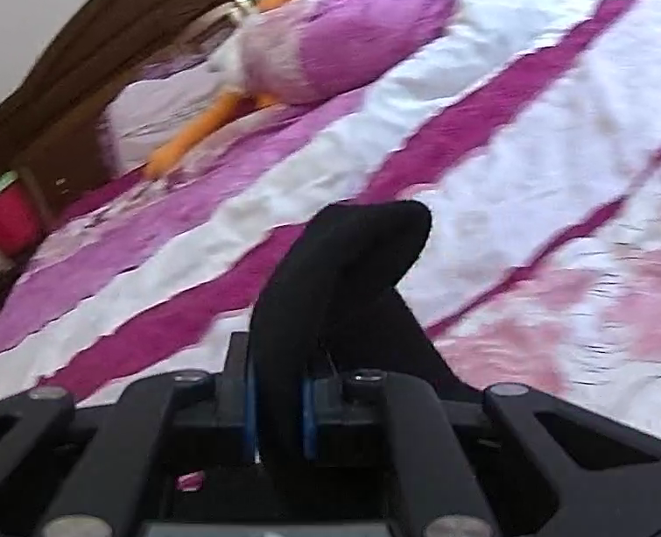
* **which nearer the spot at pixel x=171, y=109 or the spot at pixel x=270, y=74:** The spot at pixel x=270, y=74.
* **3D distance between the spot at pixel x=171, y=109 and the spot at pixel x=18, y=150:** 712 millimetres.
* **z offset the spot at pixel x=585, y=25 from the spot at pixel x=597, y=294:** 344 millimetres.
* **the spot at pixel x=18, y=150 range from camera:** 2223 millimetres.
